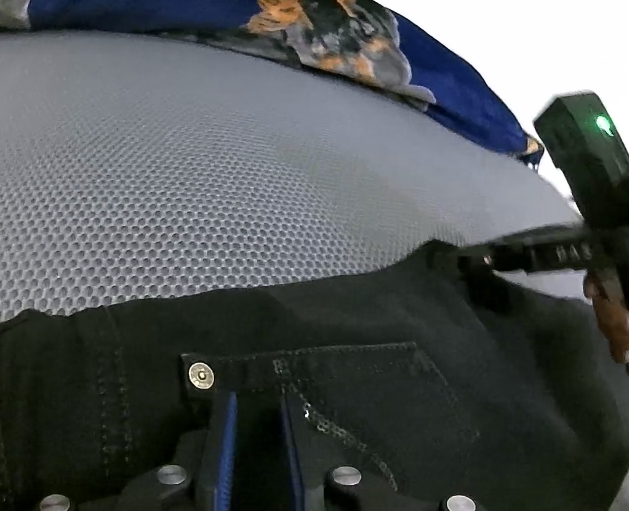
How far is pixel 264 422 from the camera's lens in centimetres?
11.6

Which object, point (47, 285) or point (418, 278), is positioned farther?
point (418, 278)

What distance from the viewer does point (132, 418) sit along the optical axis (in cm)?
9.2

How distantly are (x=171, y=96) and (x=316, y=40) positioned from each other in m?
0.223

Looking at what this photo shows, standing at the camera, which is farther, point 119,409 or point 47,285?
point 47,285

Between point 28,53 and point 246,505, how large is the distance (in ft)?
1.321

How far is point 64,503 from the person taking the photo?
5.3 cm

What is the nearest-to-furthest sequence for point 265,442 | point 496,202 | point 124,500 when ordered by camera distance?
point 124,500, point 265,442, point 496,202

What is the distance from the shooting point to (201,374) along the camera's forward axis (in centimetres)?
11.4

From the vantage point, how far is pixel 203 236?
0.628 feet

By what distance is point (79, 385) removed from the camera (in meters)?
0.085

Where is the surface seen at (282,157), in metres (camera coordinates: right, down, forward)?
(-0.022, -0.072, 0.273)

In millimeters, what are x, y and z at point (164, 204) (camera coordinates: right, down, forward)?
(-81, -29, 195)

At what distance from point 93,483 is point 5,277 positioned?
10.9cm

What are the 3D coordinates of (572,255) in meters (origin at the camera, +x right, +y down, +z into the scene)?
(0.135, -0.005, 0.163)

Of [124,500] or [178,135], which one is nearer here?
[124,500]

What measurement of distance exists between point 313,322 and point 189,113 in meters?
0.198

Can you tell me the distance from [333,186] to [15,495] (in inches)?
10.19

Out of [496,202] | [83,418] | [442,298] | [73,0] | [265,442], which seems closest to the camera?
[83,418]

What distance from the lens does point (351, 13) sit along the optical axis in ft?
1.320

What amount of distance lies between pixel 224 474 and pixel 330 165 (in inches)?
10.03

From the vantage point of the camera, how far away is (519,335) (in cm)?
25.3

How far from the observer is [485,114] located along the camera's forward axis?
21.64 inches
